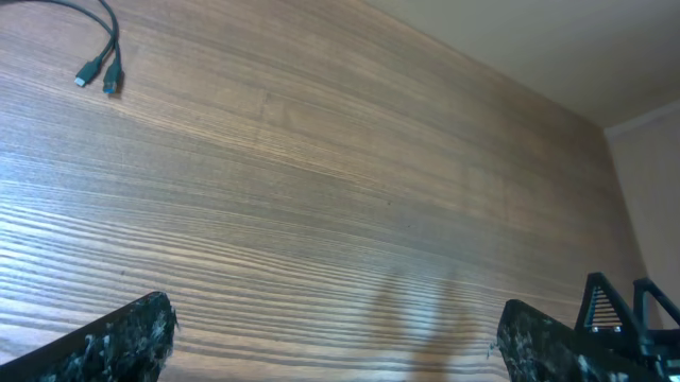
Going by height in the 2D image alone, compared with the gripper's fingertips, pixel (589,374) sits lower.
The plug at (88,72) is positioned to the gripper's left.
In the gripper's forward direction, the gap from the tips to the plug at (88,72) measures 12.7 inches.
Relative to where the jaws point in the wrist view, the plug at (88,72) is 1.0 inches up.
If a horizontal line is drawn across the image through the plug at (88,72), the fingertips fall below it.
